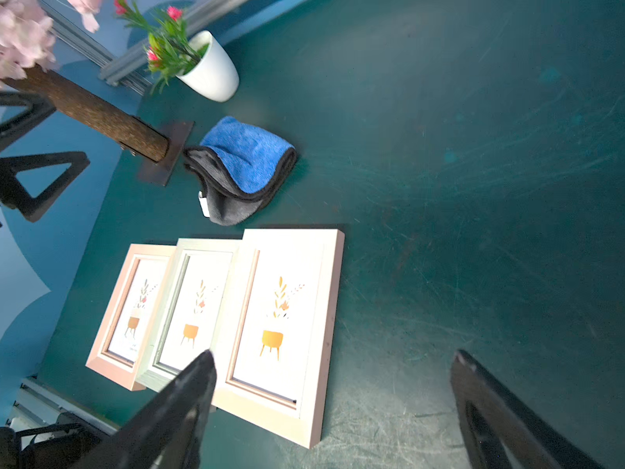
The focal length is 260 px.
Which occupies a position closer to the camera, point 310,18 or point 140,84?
point 310,18

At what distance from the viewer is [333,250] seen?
29.5cm

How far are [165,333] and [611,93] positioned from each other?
0.577m

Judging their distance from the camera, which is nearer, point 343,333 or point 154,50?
point 343,333

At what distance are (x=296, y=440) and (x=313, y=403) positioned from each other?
0.105ft

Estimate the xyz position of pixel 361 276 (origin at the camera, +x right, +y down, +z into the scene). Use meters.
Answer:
(0.055, 0.042, 0.286)

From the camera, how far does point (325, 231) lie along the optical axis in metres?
0.307

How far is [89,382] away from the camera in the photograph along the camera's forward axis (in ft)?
1.567

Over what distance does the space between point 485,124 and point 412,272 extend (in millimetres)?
166

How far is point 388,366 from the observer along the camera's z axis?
24.6 cm

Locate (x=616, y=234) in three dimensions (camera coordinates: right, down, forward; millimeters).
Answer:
(238, 0, 191)

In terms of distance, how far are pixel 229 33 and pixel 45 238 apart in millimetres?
592

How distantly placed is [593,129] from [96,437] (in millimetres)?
700

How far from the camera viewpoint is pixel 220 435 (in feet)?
1.037

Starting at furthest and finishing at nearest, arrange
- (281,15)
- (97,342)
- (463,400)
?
1. (281,15)
2. (97,342)
3. (463,400)

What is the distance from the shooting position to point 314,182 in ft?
1.182

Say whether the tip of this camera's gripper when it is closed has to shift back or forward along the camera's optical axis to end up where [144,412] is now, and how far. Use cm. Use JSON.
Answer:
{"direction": "back", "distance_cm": 2.7}

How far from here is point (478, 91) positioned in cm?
28.0

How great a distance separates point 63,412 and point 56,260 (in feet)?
1.016

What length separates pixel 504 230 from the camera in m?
0.230

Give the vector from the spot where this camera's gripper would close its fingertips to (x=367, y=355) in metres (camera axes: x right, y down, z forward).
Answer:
(0.049, 0.062, 0.162)

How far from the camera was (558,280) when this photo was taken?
201 millimetres

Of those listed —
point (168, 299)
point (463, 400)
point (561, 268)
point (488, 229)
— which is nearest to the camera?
point (463, 400)

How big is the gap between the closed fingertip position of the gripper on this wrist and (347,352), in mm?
187

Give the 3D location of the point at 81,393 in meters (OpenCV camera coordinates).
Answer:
(-0.393, 0.253, 0.480)

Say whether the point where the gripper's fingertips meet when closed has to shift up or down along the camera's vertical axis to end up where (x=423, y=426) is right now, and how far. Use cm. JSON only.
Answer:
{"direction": "down", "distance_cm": 10.2}

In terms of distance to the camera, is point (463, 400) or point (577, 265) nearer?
point (463, 400)
